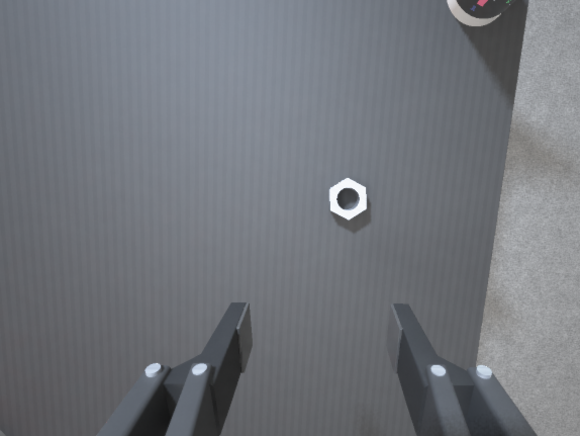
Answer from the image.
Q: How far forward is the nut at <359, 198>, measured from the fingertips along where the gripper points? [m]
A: 0.209
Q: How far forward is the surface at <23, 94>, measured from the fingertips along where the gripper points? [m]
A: 0.237
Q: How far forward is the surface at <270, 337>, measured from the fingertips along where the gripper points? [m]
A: 0.185
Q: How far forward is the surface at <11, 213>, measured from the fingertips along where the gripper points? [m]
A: 0.208
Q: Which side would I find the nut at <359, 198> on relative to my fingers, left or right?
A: right
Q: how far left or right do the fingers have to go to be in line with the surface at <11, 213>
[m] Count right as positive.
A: -0.335
